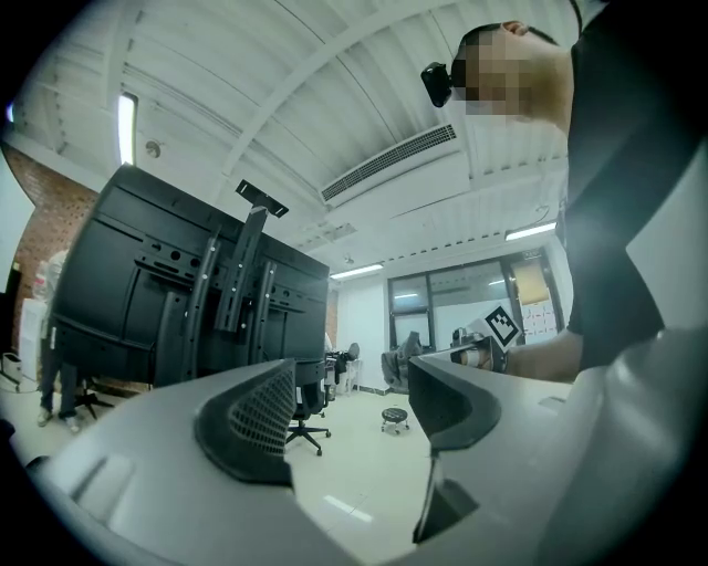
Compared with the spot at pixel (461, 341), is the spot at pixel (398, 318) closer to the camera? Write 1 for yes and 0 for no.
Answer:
0
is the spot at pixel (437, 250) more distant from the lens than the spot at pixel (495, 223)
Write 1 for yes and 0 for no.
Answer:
1
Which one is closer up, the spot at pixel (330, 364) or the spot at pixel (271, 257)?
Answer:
the spot at pixel (271, 257)
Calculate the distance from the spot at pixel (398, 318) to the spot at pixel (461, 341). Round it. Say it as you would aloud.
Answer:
three hundred seventy-one centimetres
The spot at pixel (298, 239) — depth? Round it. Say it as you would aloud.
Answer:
two hundred ninety-five centimetres
